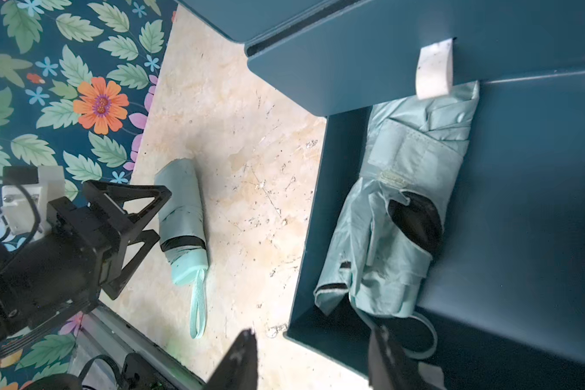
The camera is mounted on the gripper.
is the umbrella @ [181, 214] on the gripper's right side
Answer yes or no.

No

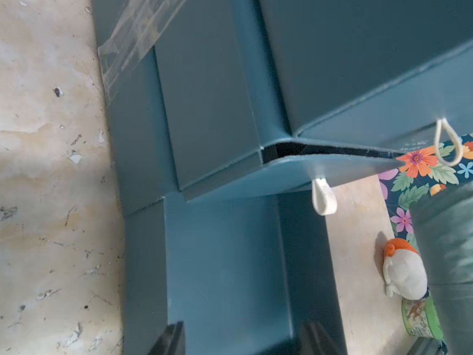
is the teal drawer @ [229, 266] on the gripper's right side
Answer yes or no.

No

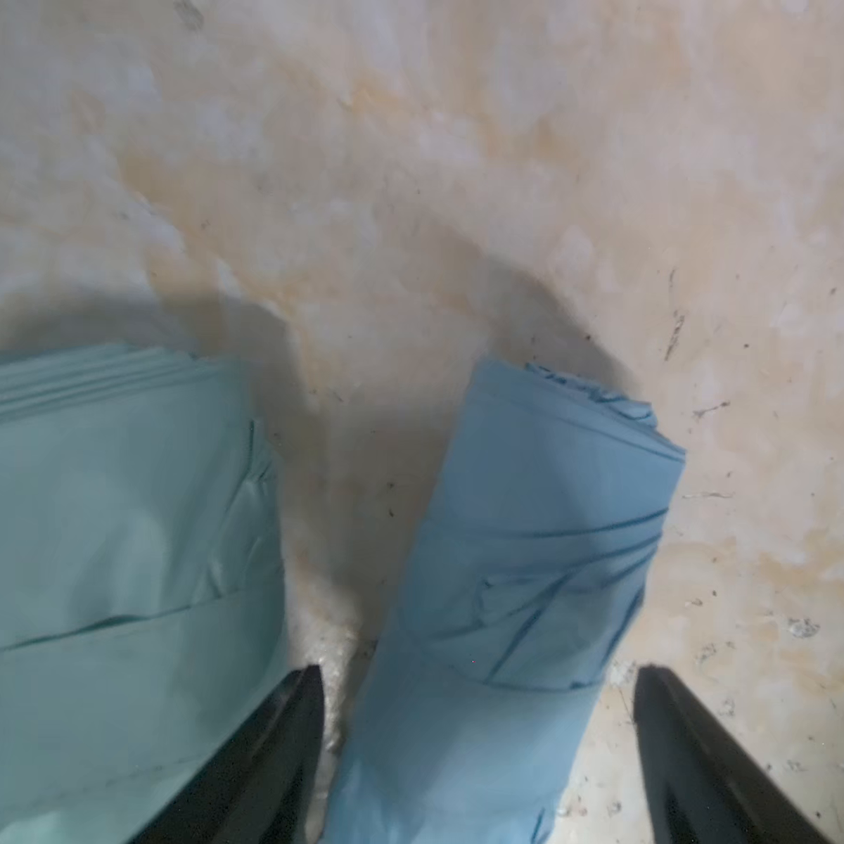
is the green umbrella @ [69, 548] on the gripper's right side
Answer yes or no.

No

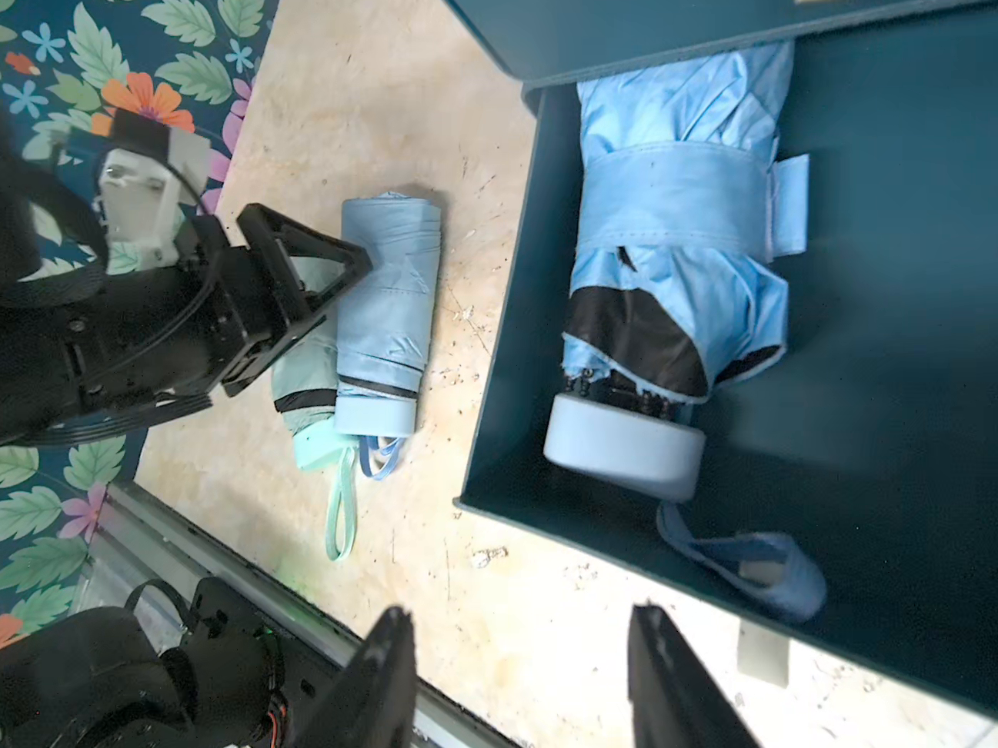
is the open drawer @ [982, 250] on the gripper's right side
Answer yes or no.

Yes

